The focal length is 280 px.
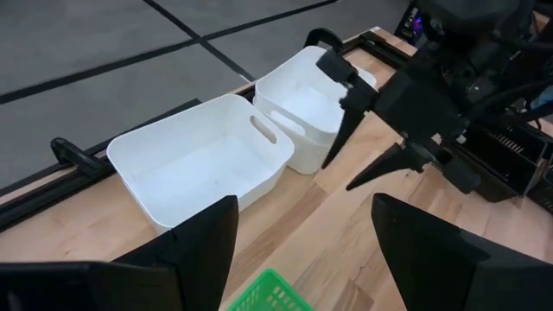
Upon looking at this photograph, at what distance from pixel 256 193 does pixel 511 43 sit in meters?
0.295

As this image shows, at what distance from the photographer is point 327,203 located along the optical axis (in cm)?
42.3

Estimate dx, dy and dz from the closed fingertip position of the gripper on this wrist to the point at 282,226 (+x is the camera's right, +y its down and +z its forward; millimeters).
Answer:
(-6, 74, 272)

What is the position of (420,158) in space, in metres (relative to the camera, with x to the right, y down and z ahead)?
(0.132, 0.000, 0.261)

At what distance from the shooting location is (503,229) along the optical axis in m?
0.468

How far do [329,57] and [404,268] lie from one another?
8.78 inches

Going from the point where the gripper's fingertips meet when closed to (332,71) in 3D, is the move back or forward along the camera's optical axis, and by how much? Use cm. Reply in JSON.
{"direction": "forward", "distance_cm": 15.9}

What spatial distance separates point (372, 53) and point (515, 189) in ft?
1.543

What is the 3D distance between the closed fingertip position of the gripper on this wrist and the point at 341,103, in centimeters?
18.9

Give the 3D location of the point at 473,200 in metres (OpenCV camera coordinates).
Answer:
(0.346, 0.076, 0.495)

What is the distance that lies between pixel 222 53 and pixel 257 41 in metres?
0.380

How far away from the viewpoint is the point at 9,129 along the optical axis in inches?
54.00

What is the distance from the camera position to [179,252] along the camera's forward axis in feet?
0.206

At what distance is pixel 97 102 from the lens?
1593 millimetres

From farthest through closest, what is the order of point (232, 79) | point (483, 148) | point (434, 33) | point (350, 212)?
point (232, 79)
point (483, 148)
point (350, 212)
point (434, 33)

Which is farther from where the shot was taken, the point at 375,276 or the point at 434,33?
the point at 375,276

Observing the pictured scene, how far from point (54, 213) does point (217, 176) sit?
0.652 ft

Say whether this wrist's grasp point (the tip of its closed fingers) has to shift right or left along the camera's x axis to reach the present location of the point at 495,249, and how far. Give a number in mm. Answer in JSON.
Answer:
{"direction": "right", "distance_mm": 38}

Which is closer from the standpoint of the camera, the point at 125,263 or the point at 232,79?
the point at 125,263

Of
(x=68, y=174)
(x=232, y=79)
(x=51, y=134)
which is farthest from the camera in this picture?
(x=232, y=79)

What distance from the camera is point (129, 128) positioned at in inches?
60.01

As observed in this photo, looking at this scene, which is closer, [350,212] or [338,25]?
[350,212]

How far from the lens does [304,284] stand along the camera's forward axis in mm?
339

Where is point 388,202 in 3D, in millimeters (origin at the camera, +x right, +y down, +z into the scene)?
(37, 15, 94)

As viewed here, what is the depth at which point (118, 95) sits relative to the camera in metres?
1.662

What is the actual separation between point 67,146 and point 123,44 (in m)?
2.001

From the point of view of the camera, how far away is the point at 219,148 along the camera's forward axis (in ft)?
1.448
